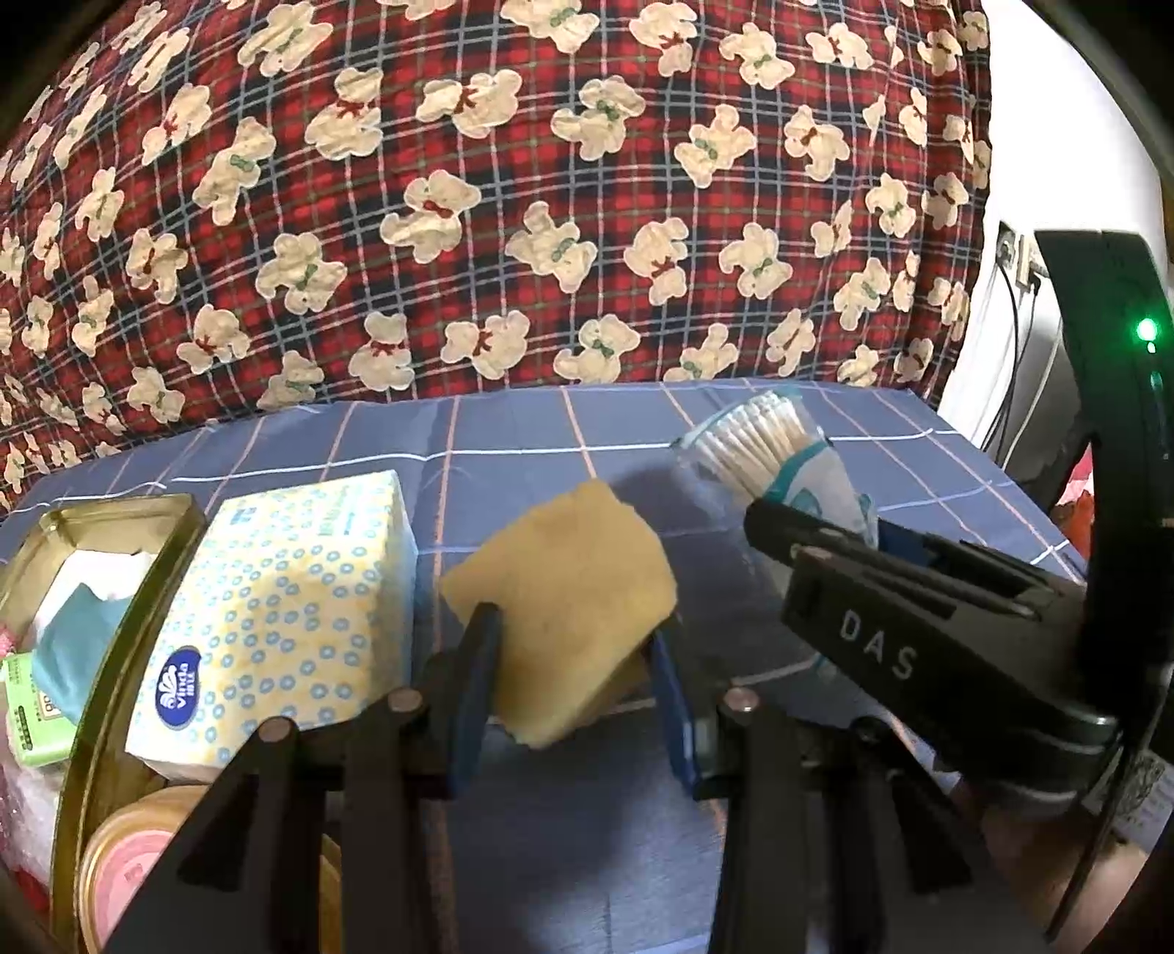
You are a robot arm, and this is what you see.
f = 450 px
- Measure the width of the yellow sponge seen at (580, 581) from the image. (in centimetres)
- 4.9 cm
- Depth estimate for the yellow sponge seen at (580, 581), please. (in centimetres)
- 11.2 cm
